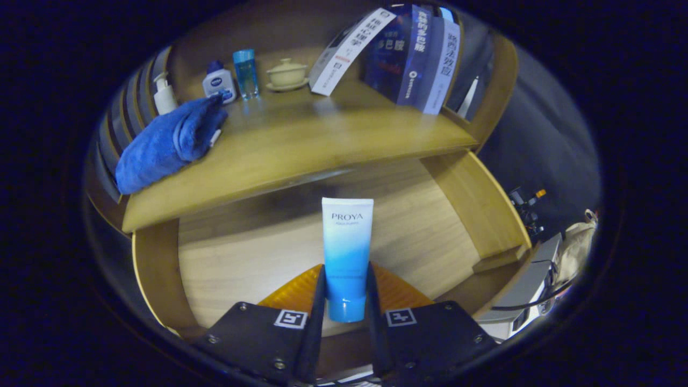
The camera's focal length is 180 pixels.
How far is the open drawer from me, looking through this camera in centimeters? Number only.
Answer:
24.2
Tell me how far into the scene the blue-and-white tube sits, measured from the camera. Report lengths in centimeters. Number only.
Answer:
12.2
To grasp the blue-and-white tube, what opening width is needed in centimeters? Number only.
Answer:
3.3
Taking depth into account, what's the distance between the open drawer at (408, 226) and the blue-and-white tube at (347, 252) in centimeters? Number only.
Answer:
14.9
